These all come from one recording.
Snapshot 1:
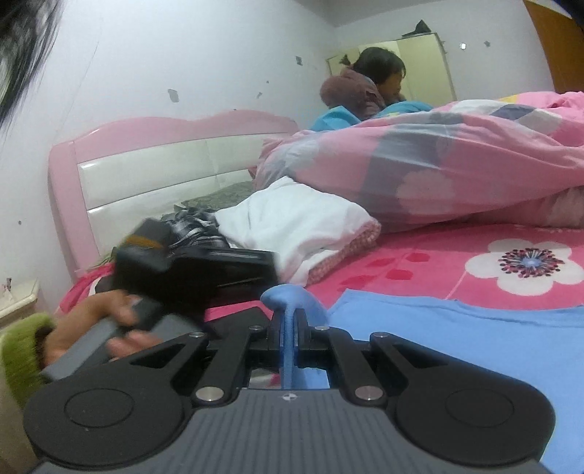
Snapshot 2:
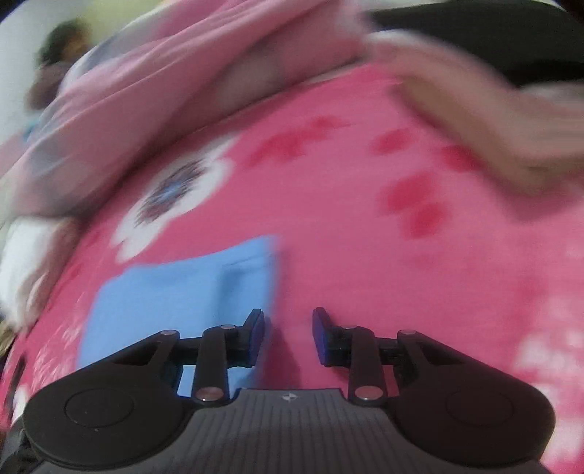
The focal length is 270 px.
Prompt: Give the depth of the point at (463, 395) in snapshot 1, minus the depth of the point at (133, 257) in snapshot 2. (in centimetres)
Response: -30.5cm.

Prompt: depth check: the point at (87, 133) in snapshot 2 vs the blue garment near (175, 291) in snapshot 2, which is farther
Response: The point at (87, 133) in snapshot 2.

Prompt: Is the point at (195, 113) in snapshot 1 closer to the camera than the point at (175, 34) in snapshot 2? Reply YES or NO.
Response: NO.

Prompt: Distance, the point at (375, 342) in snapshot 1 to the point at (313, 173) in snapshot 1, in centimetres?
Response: 58.4cm.

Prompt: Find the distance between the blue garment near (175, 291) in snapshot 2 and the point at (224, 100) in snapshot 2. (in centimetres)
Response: 39.8cm.

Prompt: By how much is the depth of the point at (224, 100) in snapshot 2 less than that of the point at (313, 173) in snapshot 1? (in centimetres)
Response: 16.9cm.

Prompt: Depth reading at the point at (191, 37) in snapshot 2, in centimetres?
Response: 29.2cm.

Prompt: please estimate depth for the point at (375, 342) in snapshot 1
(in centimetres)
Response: 8.4cm.

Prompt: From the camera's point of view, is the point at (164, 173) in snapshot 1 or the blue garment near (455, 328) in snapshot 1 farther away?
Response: The point at (164, 173) in snapshot 1.

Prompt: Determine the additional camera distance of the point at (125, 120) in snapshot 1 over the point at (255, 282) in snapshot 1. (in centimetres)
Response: 72.1cm.

